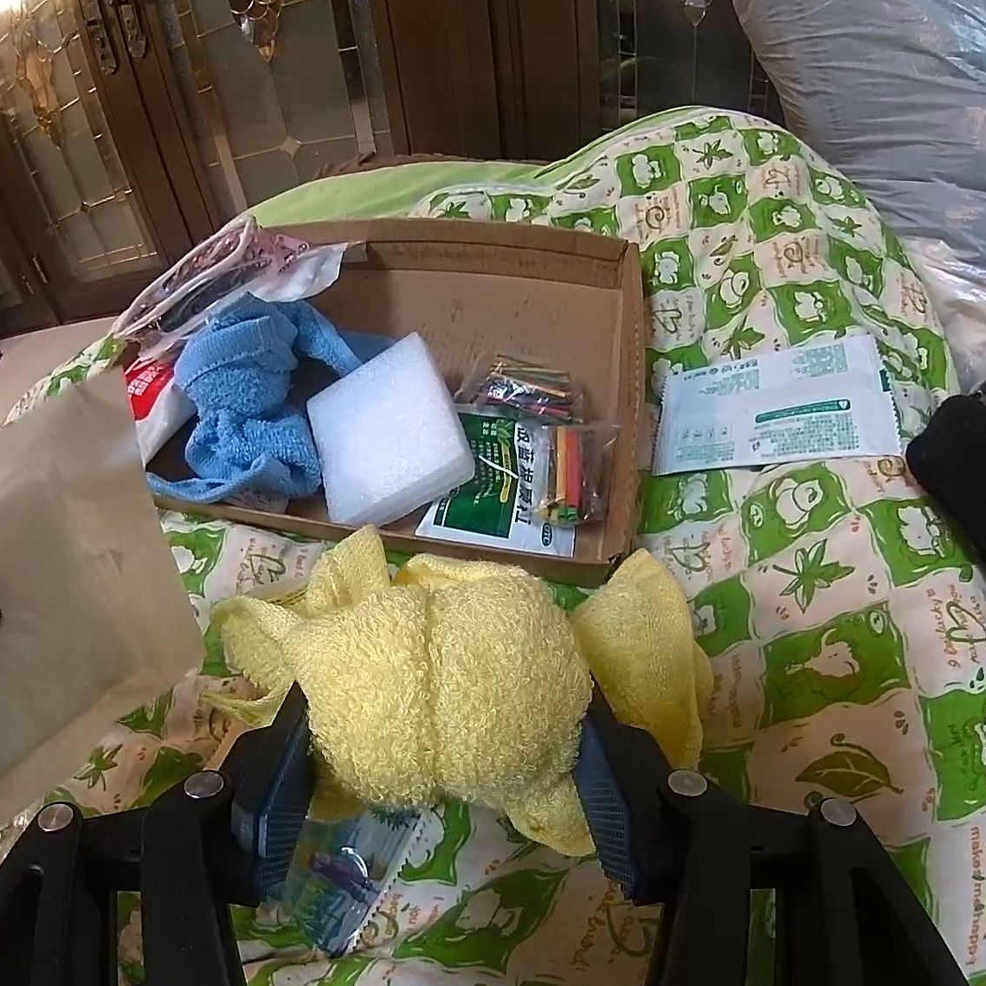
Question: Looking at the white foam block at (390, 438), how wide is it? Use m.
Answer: 0.069m

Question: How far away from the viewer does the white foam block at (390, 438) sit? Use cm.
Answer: 23.7cm

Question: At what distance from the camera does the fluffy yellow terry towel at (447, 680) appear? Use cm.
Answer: 9.8cm

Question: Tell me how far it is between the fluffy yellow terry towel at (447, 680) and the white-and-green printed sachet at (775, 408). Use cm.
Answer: 21.5cm

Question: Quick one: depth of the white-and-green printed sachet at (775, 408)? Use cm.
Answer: 21.7cm

